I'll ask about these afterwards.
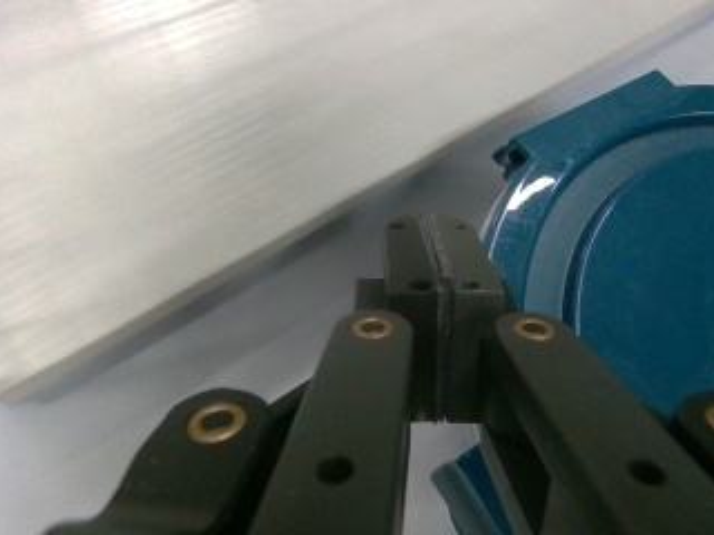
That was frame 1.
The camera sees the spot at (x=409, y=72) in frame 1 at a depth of 185 mm.
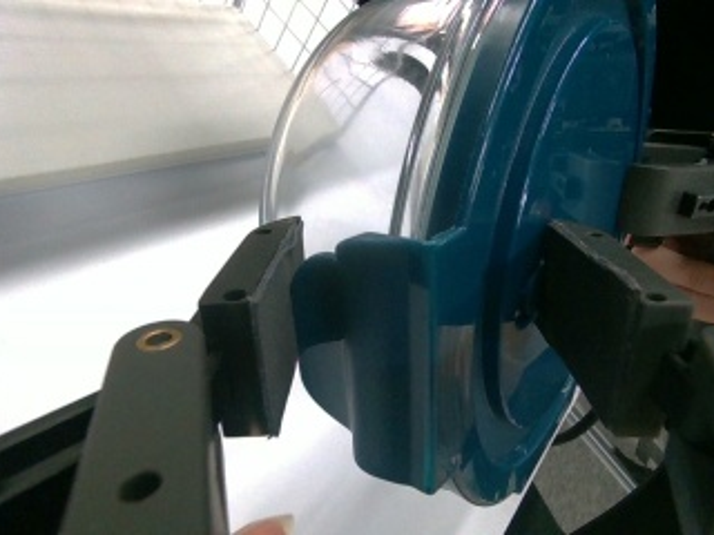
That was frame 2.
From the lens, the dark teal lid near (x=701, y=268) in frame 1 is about 107 mm away.
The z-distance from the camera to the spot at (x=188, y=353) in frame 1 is 154 mm.
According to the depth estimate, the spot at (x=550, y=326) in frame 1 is 77 mm from the camera.
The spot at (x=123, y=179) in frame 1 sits 164 mm from the camera.
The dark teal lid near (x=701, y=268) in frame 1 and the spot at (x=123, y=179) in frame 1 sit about 169 mm from each other.
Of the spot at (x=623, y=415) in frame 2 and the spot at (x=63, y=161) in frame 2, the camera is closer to the spot at (x=623, y=415) in frame 2.
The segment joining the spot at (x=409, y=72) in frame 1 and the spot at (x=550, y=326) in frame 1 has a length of 138 mm.
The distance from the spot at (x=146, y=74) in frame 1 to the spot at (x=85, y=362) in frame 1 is 102 mm.
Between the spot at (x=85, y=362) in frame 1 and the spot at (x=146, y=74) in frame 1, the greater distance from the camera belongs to the spot at (x=146, y=74) in frame 1.
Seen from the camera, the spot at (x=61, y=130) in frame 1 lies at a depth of 169 mm.
